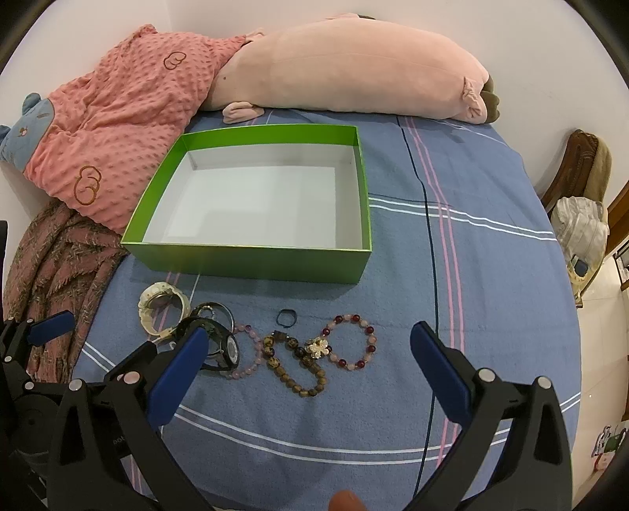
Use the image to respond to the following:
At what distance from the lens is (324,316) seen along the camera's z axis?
256 millimetres

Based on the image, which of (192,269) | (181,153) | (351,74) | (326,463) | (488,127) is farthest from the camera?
(488,127)

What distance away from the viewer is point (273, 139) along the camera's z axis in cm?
33.0

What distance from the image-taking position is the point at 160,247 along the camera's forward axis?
0.727 feet

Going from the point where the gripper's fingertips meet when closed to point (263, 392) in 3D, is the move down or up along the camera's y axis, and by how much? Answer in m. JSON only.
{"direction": "down", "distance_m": 0.102}

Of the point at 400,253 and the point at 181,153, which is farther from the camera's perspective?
the point at 181,153

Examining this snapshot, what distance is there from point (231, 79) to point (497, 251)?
0.60 m

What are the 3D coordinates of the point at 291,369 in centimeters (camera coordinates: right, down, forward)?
(-2.0, 11.5, 22.8)

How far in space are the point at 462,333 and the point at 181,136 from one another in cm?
48.6

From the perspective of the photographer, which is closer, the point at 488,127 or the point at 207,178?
the point at 207,178

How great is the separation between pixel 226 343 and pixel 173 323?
3.72 inches

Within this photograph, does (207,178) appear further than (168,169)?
Yes

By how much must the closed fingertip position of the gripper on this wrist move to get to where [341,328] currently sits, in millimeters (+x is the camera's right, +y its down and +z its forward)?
(31, 39, 120)

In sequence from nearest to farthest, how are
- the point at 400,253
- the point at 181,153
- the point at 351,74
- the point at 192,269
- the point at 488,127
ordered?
the point at 192,269 < the point at 400,253 < the point at 181,153 < the point at 351,74 < the point at 488,127

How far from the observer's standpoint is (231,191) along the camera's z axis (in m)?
0.34

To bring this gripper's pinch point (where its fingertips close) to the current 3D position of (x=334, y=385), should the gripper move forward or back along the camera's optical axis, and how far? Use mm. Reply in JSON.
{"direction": "forward", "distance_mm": 90}

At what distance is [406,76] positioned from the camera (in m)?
0.35

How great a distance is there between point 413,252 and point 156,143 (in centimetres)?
46.2

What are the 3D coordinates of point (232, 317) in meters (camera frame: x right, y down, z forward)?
(-0.086, 0.067, 0.252)

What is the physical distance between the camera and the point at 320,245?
29.6 cm

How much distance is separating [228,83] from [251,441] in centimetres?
61.5

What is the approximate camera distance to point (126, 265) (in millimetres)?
287

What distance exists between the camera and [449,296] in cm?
26.1

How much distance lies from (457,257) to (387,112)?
34.7 centimetres

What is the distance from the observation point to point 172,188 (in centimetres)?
31.6

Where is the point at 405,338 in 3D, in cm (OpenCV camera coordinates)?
(10.3, 9.0, 24.0)

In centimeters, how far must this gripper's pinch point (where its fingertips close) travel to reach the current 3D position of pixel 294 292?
14.1
